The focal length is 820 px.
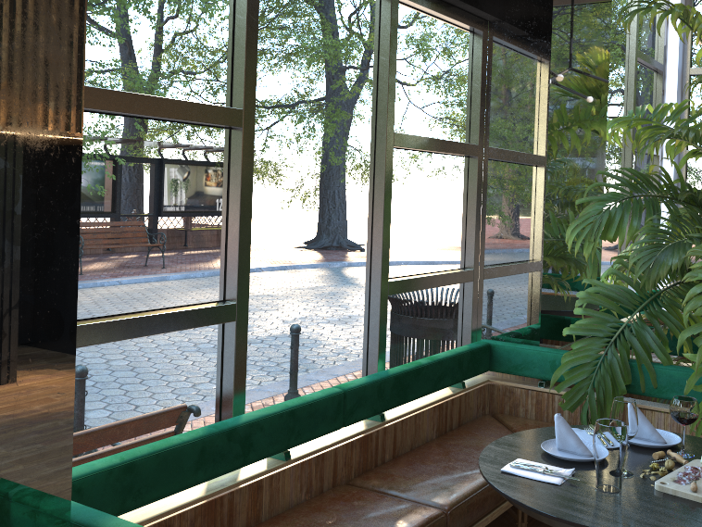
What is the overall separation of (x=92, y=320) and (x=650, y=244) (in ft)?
8.99

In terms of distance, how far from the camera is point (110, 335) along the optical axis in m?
2.57

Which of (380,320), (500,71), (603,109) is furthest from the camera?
(603,109)

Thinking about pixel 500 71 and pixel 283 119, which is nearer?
pixel 283 119

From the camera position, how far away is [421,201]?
418 centimetres

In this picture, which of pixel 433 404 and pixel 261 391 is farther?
pixel 433 404

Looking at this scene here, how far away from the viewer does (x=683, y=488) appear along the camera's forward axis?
253cm

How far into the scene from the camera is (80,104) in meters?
1.95

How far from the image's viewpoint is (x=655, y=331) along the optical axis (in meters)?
4.44

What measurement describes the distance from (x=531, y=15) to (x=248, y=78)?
208 centimetres

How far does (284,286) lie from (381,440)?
0.85 m

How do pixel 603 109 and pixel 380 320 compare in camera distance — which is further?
pixel 603 109

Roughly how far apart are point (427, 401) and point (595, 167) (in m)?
2.01

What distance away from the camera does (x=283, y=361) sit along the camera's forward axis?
133 inches

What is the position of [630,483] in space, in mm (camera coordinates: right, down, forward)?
(890, 696, 2631)

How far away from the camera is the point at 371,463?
11.8ft

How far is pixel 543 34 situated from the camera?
4352 mm

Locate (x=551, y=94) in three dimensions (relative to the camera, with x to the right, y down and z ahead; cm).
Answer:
(109, -92, 438)

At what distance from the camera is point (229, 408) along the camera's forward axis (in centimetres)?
306

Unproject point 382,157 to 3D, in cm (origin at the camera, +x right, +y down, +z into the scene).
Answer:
(15, -49, 377)

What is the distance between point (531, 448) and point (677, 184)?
229 inches

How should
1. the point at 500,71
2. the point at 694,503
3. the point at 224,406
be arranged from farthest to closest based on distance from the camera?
the point at 500,71
the point at 224,406
the point at 694,503

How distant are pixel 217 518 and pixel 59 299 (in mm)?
1183
